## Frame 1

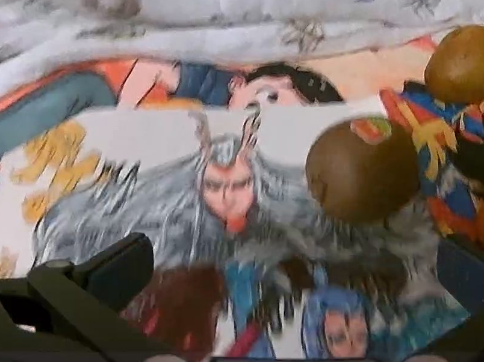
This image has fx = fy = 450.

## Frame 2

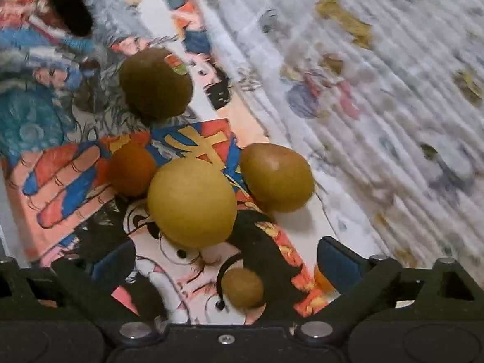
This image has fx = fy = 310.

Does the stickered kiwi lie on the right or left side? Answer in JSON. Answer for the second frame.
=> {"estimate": "left"}
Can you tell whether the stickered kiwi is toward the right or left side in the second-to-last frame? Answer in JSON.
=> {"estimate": "right"}
